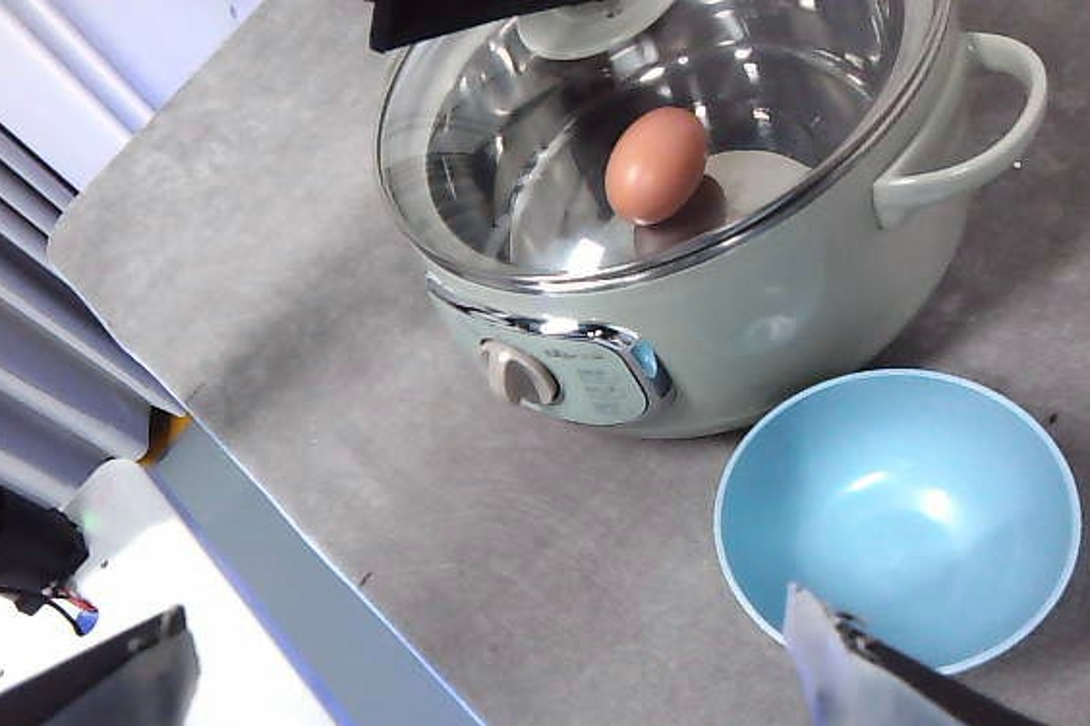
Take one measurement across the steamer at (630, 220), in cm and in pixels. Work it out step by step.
Real size ~ 23.0 cm
Edges: (399, 220), (963, 220)
Apparent size = 963 - 399 = 564 px
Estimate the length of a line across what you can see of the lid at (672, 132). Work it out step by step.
Real size ~ 21.3 cm
Edges: (381, 171), (898, 102)
Apparent size = sqrt((898 - 381)**2 + (171 - 102)**2) = 522 px
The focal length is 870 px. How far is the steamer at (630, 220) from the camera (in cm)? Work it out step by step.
Distance from the camera = focal length * real size / apparent size = 870 * 23.0 / 564 = 35.5 cm
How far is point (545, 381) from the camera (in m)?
0.362
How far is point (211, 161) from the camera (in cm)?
72.5
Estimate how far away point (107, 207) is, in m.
0.764
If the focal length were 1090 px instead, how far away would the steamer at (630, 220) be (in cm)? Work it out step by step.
Distance from the camera = focal length * real size / apparent size = 1090 * 23.0 / 564 = 44.5 cm
